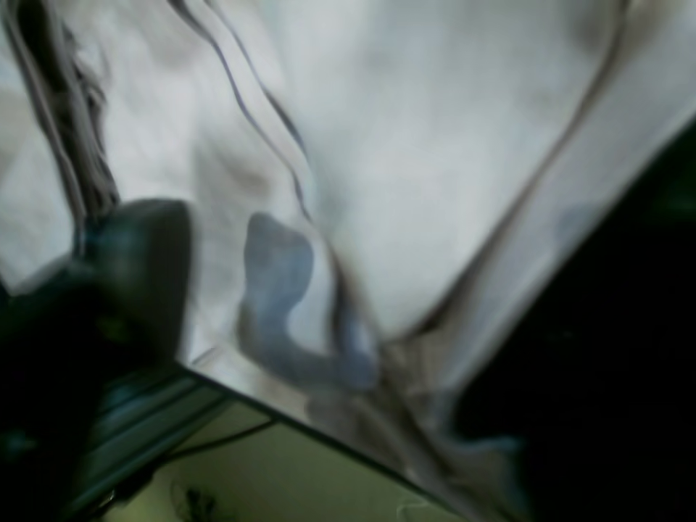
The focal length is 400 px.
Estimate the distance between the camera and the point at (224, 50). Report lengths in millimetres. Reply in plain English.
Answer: 119 millimetres from the camera.
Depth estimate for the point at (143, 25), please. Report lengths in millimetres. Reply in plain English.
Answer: Roughly 134 millimetres.
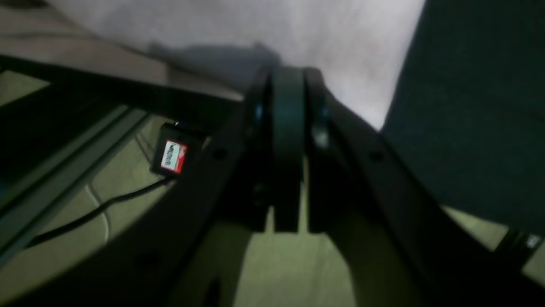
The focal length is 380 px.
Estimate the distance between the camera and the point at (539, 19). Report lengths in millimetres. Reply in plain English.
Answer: 147 millimetres from the camera.
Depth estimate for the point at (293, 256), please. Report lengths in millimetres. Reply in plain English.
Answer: Roughly 1160 millimetres.
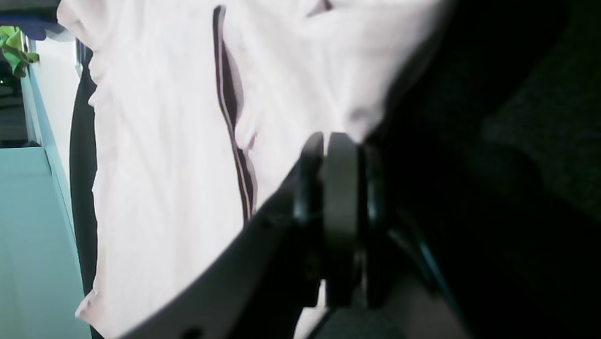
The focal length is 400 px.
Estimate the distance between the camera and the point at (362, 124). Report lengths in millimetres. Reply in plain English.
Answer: 113 millimetres from the camera.
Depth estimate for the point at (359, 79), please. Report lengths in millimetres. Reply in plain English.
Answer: Roughly 111 millimetres.
